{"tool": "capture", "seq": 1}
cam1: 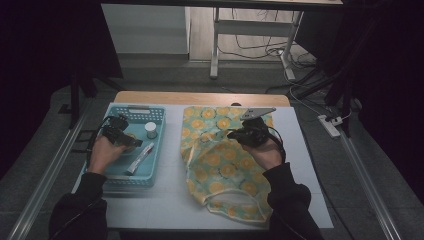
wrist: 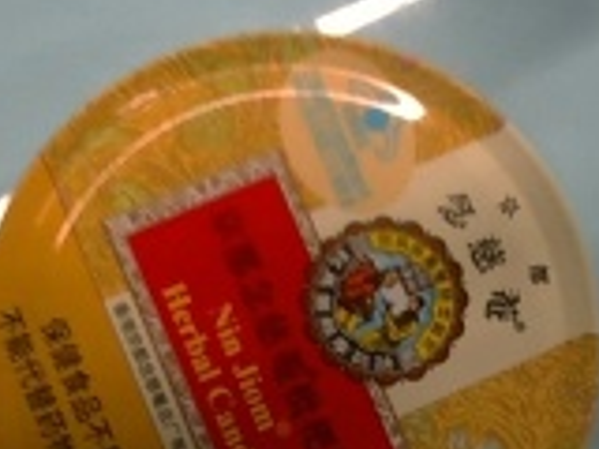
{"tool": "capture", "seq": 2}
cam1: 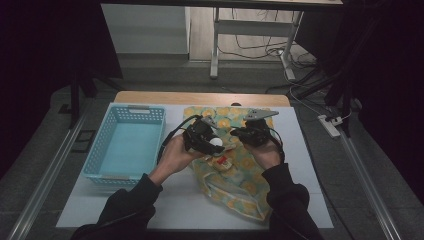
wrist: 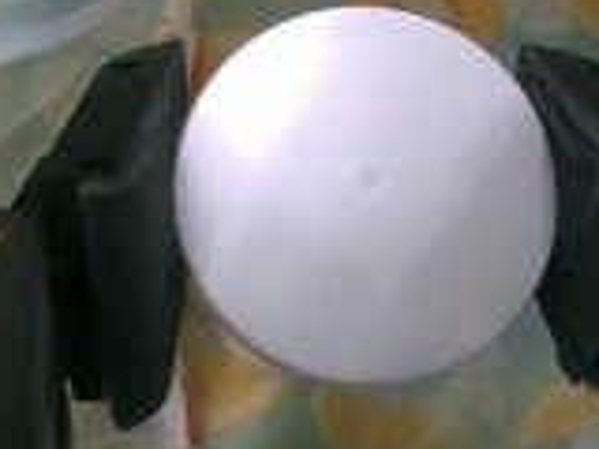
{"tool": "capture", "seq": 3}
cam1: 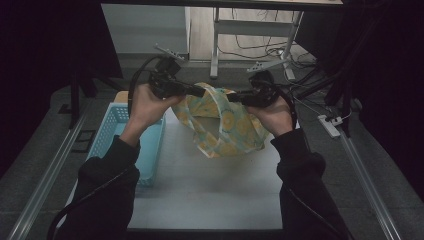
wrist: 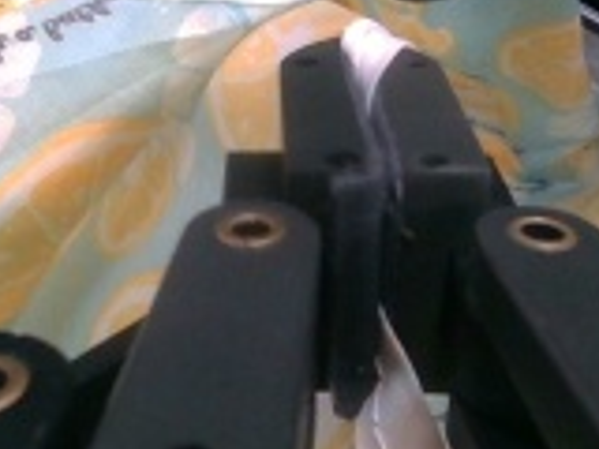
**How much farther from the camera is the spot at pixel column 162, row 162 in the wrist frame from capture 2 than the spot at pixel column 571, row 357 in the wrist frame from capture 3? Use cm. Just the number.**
2.0

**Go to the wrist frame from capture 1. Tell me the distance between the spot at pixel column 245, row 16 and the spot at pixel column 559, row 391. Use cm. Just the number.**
6.6

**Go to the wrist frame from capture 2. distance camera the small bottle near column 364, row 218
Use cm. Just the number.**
7.6

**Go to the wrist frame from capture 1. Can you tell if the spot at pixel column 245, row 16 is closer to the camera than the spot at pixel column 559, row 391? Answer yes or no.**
no

